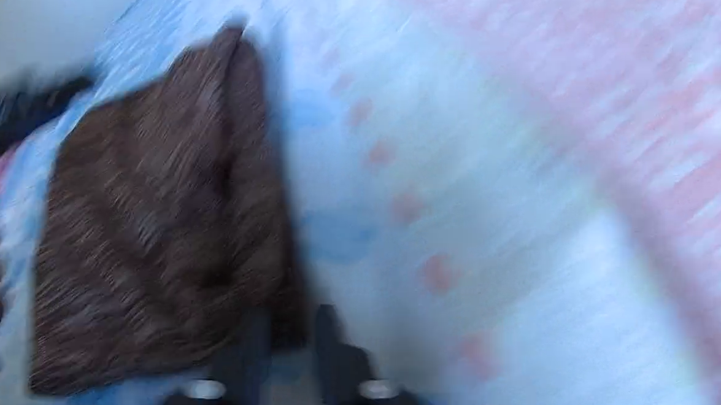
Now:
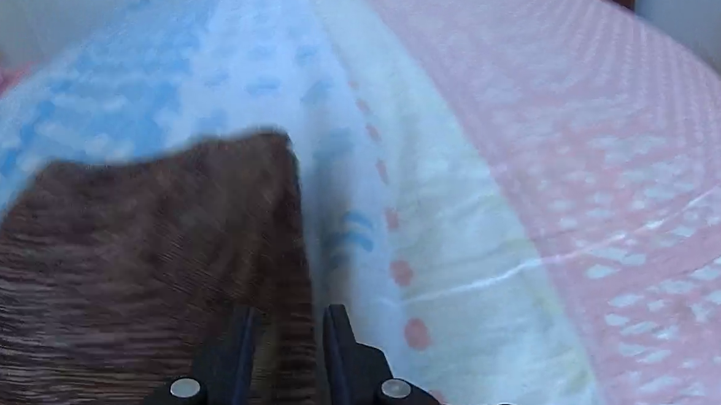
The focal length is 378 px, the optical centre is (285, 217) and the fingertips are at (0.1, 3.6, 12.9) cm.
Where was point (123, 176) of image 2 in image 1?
[129, 106]
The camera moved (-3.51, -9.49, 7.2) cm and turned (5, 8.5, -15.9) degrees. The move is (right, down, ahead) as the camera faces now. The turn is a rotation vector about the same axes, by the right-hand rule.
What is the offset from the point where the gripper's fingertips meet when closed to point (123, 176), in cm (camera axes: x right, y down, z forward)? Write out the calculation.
Same point in image 1: (129, 106)
Lens distortion: too large to triangulate
Depth by eye ≈ 22.5 cm
Right of the camera ≈ -10.4 cm
Down from the camera ≈ -2.7 cm
Offset = (right, down, depth) - fingertips = (-10.4, -2.7, 22.5) - (0.1, 3.6, 12.9) = (-10.5, -6.3, 9.6) cm
Between the fingers? no
